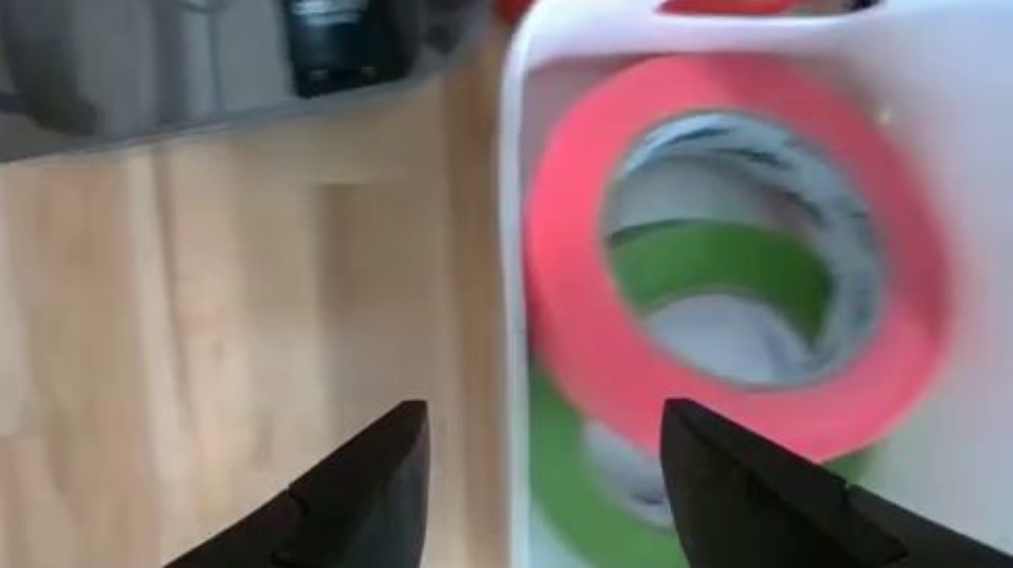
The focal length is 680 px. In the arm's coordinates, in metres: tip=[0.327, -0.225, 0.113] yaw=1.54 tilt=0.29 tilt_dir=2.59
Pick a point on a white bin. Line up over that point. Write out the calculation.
White bin: pixel (968, 59)
Going straight down, the gripper lands at: (470, 326)
Offset right in the image: about 0.123 m
Offset up in the image: about 0.078 m
Image right, in the arm's axes = (cos(yaw), sin(yaw)) = (cos(1.54), sin(1.54)) = (0.031, 1.000)
Image up, in the arm's axes = (-sin(yaw), cos(yaw)) = (-1.000, 0.031)
Move = offset right * image right + offset up * image up = 0.123 * (0.031, 1.000) + 0.078 * (-1.000, 0.031) = (-0.074, 0.125) m
Target = tip + move = (0.327, -0.225) + (-0.074, 0.125) = (0.253, -0.100) m
Length of the move = sqrt((-0.074)^2 + 0.125^2) = 0.145 m
Lined up before the move (within 0.02 m)? 0.145 >= 0.02, so no
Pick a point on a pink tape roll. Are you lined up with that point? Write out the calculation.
Pink tape roll: pixel (823, 414)
Going straight down, the gripper lands at: (470, 326)
Offset right in the image: about 0.093 m
Offset up in the image: about -0.018 m
Image right, in the arm's axes = (cos(yaw), sin(yaw)) = (cos(1.54), sin(1.54)) = (0.031, 1.000)
Image up, in the arm's axes = (-sin(yaw), cos(yaw)) = (-1.000, 0.031)
Move = offset right * image right + offset up * image up = 0.093 * (0.031, 1.000) + (-0.018) * (-1.000, 0.031) = (0.021, 0.092) m
Target = tip + move = (0.327, -0.225) + (0.021, 0.092) = (0.348, -0.133) m
Length of the move = sqrt(0.021^2 + 0.092^2) = 0.094 m
Lined up (within 0.02 m)? 0.094 >= 0.02, so no
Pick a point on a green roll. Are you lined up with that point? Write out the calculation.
Green roll: pixel (684, 257)
Going straight down, the gripper lands at: (470, 326)
Offset right in the image: about 0.061 m
Offset up in the image: about 0.024 m
Image right, in the arm's axes = (cos(yaw), sin(yaw)) = (cos(1.54), sin(1.54)) = (0.031, 1.000)
Image up, in the arm's axes = (-sin(yaw), cos(yaw)) = (-1.000, 0.031)
Move = offset right * image right + offset up * image up = 0.061 * (0.031, 1.000) + 0.024 * (-1.000, 0.031) = (-0.022, 0.062) m
Target = tip + move = (0.327, -0.225) + (-0.022, 0.062) = (0.305, -0.163) m
Length of the move = sqrt((-0.022)^2 + 0.062^2) = 0.066 m
Lined up (within 0.02 m)? 0.066 >= 0.02, so no
